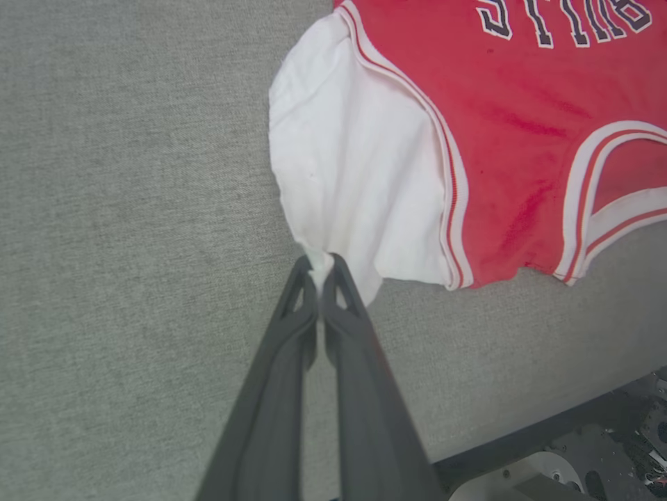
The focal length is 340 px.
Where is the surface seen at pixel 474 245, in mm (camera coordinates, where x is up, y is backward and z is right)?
(3, -179, 75)

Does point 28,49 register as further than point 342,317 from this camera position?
Yes

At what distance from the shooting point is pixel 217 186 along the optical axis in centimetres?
16.5

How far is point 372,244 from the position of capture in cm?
15.7

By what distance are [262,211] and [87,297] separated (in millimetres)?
86

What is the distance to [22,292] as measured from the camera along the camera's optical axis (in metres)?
0.145

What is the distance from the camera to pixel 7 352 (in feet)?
0.464

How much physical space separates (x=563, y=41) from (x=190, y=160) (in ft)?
0.828

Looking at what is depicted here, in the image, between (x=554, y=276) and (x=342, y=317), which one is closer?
(x=342, y=317)

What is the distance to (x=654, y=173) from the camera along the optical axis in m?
0.211

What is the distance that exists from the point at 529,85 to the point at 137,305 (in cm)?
24.8

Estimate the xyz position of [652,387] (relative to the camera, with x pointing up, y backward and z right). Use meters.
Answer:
(-0.176, -0.414, 0.406)

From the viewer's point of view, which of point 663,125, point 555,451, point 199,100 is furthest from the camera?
point 555,451

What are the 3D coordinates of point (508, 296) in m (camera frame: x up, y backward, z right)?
(-0.026, -0.188, 0.097)

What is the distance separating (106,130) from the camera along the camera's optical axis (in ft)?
0.530

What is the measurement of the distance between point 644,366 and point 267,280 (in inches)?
9.54

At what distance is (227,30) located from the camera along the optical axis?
0.599 ft

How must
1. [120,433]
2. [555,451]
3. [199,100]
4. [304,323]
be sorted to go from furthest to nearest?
[555,451], [199,100], [120,433], [304,323]

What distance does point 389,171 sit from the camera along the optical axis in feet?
0.533

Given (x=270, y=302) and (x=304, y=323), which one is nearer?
(x=304, y=323)

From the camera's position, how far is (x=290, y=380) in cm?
6.6

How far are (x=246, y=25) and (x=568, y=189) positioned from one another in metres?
0.204

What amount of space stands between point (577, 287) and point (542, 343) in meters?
0.041
